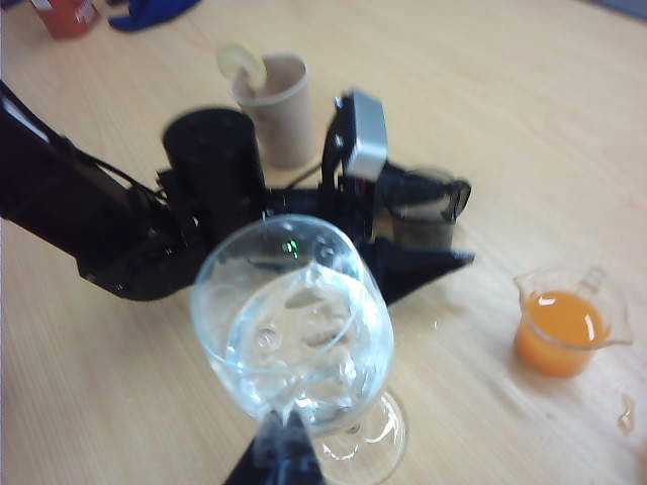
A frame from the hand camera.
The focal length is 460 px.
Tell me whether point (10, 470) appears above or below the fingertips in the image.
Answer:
below
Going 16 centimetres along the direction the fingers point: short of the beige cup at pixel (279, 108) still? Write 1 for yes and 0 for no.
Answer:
1
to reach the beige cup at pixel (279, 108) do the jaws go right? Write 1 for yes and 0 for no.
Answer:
0
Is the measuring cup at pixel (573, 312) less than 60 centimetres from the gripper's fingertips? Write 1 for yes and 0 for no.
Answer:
1
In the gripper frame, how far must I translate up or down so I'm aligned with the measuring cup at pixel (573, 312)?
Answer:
11.8 centimetres down
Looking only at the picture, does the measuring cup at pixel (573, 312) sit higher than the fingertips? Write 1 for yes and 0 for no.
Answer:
1
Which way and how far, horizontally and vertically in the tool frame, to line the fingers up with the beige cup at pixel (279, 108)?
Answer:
4.4 centimetres left / 3.4 centimetres down
